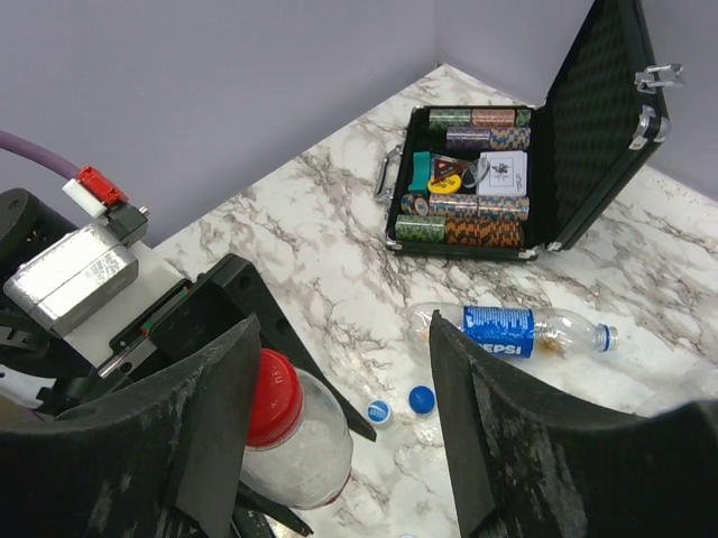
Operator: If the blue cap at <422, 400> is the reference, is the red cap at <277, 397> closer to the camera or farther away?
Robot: closer
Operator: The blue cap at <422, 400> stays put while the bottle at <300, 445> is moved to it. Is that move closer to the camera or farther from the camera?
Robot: farther
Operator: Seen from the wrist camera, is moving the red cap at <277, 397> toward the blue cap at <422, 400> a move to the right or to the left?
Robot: right
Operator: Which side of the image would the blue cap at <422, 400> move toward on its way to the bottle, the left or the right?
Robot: left
